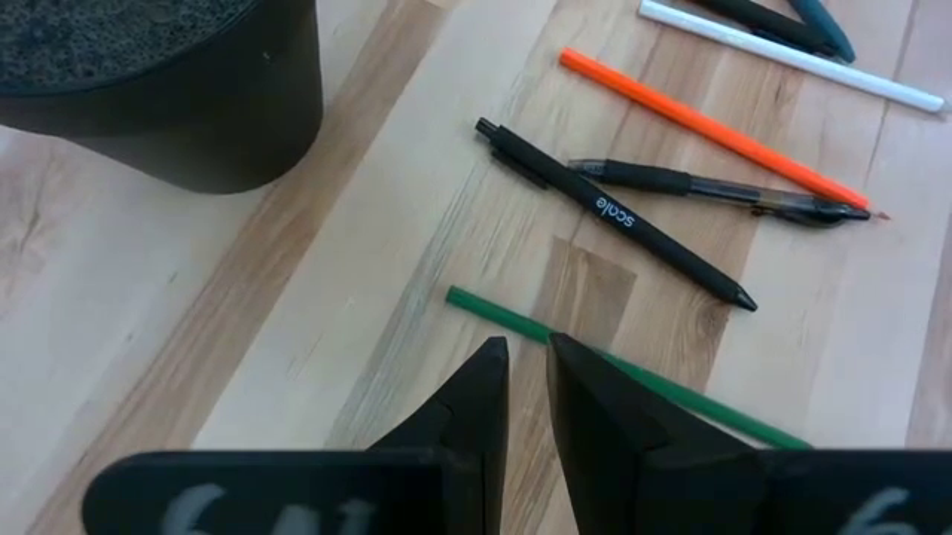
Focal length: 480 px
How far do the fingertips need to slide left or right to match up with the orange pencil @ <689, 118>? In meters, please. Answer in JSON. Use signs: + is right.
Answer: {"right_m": 0.089}
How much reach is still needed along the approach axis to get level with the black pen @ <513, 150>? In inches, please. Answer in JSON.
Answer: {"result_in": 4.9}
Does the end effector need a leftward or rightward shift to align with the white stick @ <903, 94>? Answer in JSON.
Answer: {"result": "right"}
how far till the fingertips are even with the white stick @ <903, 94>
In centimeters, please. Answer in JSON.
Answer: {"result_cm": 16.5}
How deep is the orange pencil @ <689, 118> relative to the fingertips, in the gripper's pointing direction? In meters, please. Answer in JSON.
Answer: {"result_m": 0.145}
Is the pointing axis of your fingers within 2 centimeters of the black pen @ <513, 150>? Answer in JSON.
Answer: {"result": false}
